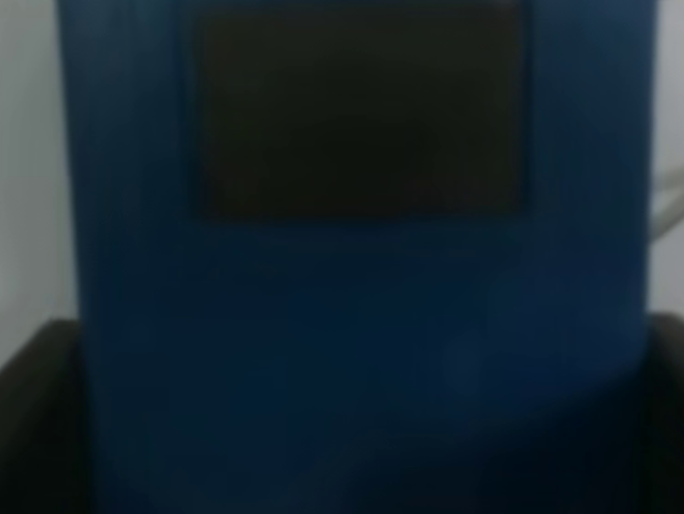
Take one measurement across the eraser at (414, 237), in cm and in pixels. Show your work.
Real size ≈ 4.8 cm
Edges: (77, 237), (646, 237)
Size in pixels = 646 − 77 = 569 px
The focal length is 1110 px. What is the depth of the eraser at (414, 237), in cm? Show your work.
Distance from the camera = focal length × real size ÷ size in pixels = 1110 × 4.8 ÷ 569 = 9.4 cm
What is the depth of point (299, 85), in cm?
9.1
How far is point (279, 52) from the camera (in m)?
0.091
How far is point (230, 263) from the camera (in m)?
0.094
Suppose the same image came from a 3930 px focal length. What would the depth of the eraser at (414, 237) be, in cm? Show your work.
Distance from the camera = focal length × real size ÷ size in pixels = 3930 × 4.8 ÷ 569 = 33.2 cm
